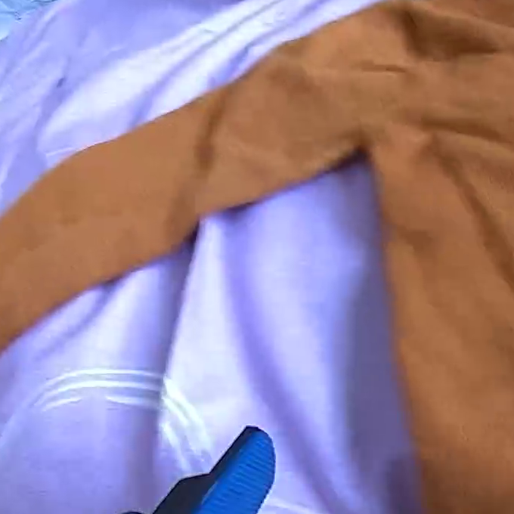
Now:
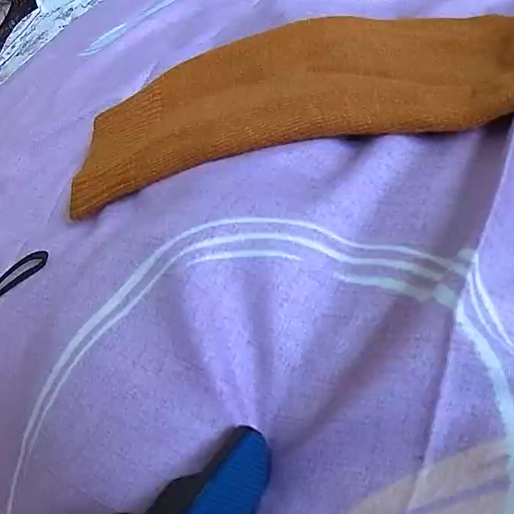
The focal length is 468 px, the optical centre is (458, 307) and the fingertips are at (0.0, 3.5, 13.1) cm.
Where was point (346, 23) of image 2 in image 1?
[87, 156]
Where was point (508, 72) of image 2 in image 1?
[201, 174]
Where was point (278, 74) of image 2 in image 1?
[47, 232]
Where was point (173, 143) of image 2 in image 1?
out of view
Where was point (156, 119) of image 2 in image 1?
out of view
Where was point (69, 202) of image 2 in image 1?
out of view
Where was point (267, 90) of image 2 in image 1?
[42, 253]
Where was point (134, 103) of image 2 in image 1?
out of view
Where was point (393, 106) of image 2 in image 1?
[119, 247]
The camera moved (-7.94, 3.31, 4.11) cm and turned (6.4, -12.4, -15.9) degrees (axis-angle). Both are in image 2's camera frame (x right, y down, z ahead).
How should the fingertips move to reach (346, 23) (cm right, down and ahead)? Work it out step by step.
Same point in image 1: (87, 156)
Lens distortion: too large to triangulate
Estimated depth ≈ 19.1 cm
Right of the camera ≈ -5.4 cm
Down from the camera ≈ -13.7 cm
From the fingertips = (right, down, depth) - fingertips = (-5.4, -13.7, 19.1) - (0.0, 3.5, 13.1) = (-5.4, -17.2, 6.0) cm
Between the fingers? no
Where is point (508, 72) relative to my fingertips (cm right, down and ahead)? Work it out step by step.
Same point in image 1: (201, 174)
Lens distortion: too large to triangulate
Estimated depth ≈ 17.8 cm
Right of the camera ≈ 2.1 cm
Down from the camera ≈ -9.8 cm
From the fingertips = (right, down, depth) - fingertips = (2.1, -9.8, 17.8) - (0.0, 3.5, 13.1) = (2.1, -13.3, 4.7) cm
Between the fingers? no
